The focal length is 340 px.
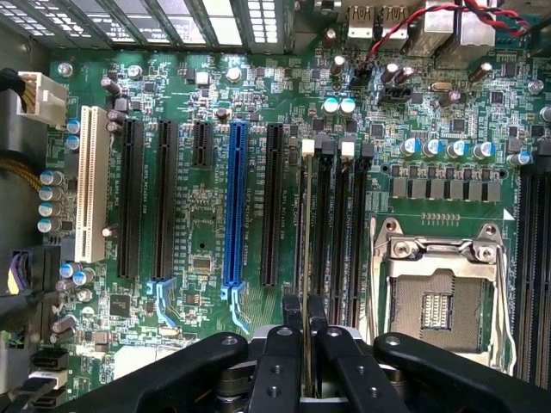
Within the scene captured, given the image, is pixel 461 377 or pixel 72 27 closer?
pixel 461 377

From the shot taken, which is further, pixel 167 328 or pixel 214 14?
pixel 167 328

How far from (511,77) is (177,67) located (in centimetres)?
19.0

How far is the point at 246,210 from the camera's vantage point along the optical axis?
0.19m

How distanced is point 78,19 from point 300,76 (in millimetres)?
116

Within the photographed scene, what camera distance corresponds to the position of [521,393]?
76 millimetres

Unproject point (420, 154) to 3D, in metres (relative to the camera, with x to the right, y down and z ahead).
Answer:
(0.082, -0.032, 0.190)

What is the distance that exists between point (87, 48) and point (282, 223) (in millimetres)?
154

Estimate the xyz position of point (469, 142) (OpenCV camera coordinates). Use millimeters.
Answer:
(110, -38, 190)

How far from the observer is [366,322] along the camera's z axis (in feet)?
0.62

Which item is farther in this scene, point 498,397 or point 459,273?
point 459,273

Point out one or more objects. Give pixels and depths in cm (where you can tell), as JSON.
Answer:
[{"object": "ram", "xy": [304, 258]}, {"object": "CPU socket", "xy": [435, 297], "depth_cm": 18.8}]

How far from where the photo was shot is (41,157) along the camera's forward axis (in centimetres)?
19.7

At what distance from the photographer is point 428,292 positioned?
0.19 meters

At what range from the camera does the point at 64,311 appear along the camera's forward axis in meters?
0.20

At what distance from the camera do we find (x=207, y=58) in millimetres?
195

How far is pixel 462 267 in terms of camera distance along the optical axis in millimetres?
183

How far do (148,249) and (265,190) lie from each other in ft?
0.25
